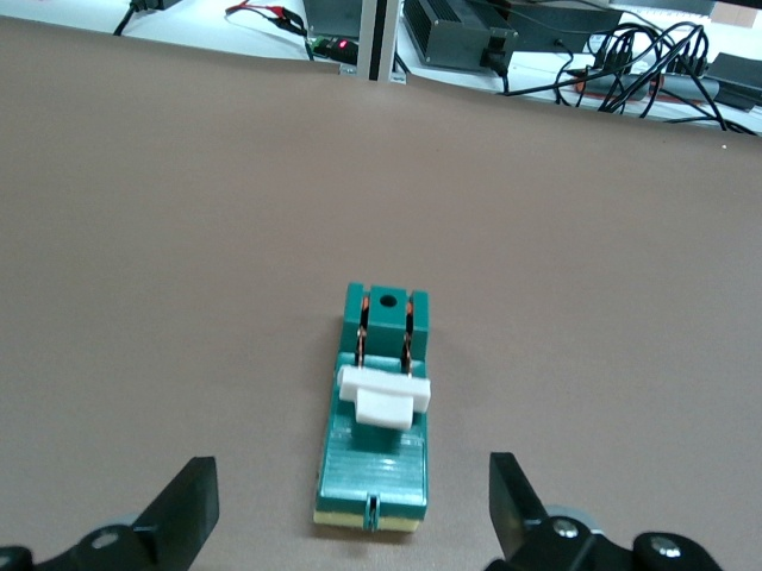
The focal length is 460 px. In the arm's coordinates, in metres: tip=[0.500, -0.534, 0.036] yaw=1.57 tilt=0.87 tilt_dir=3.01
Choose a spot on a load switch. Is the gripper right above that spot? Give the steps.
Load switch: pixel (372, 457)
Spot straight below the gripper: (352, 482)
Offset right in the picture ≈ 0.008 m
Offset up in the picture ≈ 0.010 m
Picture right, in the arm's axes = (cos(yaw), sin(yaw)) = (cos(1.57), sin(1.57)) = (0.001, 1.000)
Picture up, in the arm's axes = (-sin(yaw), cos(yaw)) = (-1.000, 0.001)
Move = offset right × picture right + offset up × picture up = 0.008 × (0.001, 1.000) + 0.010 × (-1.000, 0.001) = (-0.010, 0.008) m
Target = tip + move = (0.500, -0.534) + (-0.010, 0.008) = (0.490, -0.526) m
Distance to move = √((-0.010)² + 0.008²) = 0.013 m
Lined up (within 0.02 m)? 0.013 < 0.02, so yes
